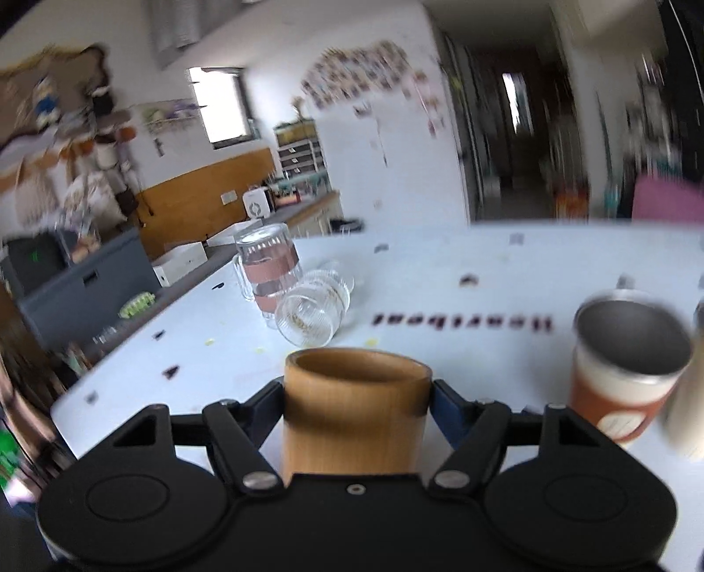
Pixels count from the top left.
Please report the distance between the lens and the point at (396, 168).
1. 4.3 m 2. 7.9 m 3. 2.4 m 4. 14.5 m
3
Distance between the point at (469, 128) and the point at (188, 340) please
1. 2.0 m 2. 1.2 m 3. 3.4 m
3
How far is the point at (232, 199) away from the point at (595, 194)?
1. 5.2 m 2. 2.7 m 3. 10.0 m
2
